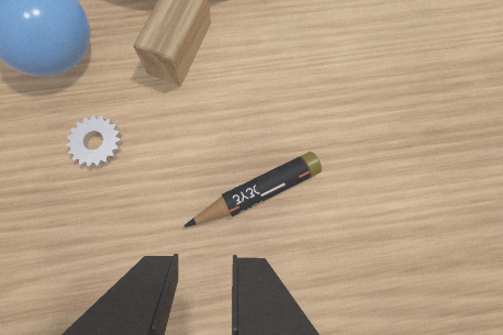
[request] I need the distance between the fingertips and the marker. [cm] Digits only.
[reply] 10.8
[request] I need the distance between the fingertips and the block. [cm] Digits only.
[reply] 14.6
[request] I need the distance between the fingertips and the ball. [cm] Digits only.
[reply] 16.4
